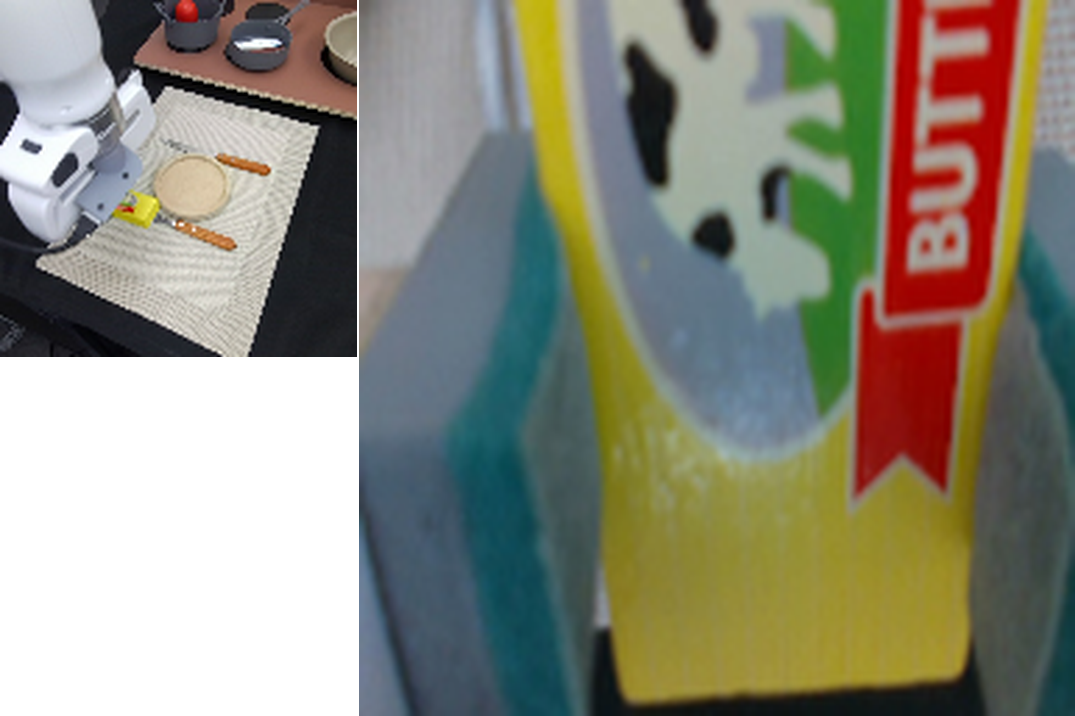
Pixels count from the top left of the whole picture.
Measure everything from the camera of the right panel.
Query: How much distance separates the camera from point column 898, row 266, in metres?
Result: 0.076 metres
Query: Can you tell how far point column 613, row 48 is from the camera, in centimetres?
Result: 6.8 centimetres
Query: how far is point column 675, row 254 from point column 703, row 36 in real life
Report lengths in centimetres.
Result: 1.8 centimetres
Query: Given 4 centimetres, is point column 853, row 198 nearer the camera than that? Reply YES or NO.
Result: NO
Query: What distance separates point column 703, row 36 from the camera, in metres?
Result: 0.068 metres
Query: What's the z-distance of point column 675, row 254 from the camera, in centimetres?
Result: 7.6 centimetres
